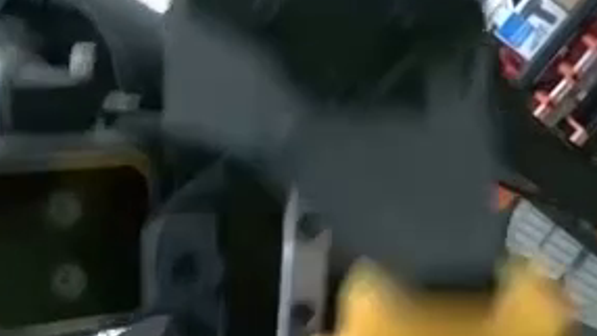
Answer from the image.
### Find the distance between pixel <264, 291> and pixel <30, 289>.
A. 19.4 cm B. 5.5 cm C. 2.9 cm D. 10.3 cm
B.

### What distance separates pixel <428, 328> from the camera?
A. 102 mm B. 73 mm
B.

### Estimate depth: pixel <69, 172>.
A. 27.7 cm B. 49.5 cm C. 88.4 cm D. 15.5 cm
D.

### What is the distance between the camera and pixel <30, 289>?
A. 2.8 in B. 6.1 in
B.

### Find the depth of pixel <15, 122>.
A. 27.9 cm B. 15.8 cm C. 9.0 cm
B.

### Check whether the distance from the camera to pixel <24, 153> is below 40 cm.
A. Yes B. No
A.

